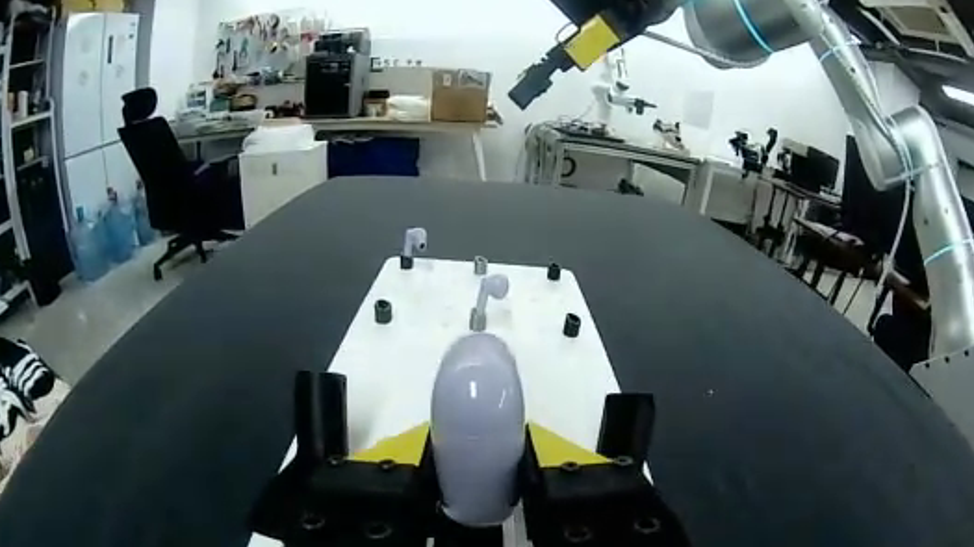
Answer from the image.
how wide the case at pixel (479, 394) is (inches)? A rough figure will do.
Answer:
My estimate is 1 inch.
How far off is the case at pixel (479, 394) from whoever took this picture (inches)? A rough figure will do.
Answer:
4 inches from the camera.
